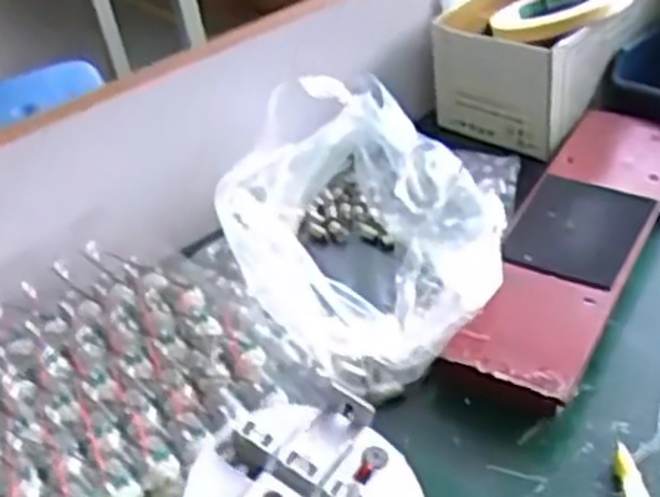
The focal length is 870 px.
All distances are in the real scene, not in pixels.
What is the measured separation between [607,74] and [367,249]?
0.253 meters

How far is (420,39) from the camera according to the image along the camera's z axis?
2.249ft

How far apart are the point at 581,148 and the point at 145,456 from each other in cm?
37.8

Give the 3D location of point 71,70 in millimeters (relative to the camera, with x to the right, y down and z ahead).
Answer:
(-463, -320, 1563)

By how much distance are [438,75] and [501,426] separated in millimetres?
322

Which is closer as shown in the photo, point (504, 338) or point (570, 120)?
point (504, 338)

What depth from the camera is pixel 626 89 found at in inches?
26.83

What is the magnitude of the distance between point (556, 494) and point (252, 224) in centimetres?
22.3

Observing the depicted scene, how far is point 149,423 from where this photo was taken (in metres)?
0.459

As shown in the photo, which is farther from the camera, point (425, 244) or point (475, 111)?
point (475, 111)

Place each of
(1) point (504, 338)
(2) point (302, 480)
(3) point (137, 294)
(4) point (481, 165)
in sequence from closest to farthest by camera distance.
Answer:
(2) point (302, 480)
(1) point (504, 338)
(3) point (137, 294)
(4) point (481, 165)

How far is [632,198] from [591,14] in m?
0.151

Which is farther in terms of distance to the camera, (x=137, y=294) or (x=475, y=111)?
(x=475, y=111)

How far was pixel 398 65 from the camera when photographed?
0.701 metres

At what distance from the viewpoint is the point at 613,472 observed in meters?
0.443

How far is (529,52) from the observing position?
24.85 inches

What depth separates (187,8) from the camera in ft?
4.687

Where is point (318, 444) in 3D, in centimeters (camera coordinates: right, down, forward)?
(-0.5, 8.8, 39.2)

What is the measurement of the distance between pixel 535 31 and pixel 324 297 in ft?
0.962

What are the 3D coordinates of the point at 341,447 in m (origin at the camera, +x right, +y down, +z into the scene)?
(0.005, 0.090, 0.395)

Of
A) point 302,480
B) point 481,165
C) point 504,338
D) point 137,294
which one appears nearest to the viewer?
point 302,480

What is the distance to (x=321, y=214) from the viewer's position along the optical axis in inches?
25.21

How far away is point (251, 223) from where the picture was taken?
51.1 cm
